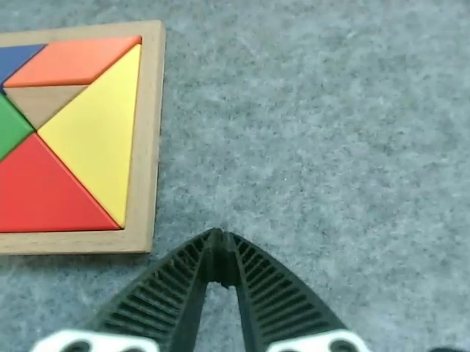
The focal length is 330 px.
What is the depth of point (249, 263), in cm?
10.6
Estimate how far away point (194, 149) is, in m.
0.162
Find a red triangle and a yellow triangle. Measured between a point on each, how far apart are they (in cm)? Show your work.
Red triangle: at (42, 198), depth ≈ 15.2 cm
Yellow triangle: at (89, 133), depth ≈ 15.9 cm
Difference in the image plane ≈ 3.5 cm
Depth difference = 15.9 - 15.2 = 0.7 cm
Straight-line distance = √(difference in the image plane² + depth difference²) = √(3.5² + 0.7²) = 3.6 cm
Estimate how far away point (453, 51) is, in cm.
16.3
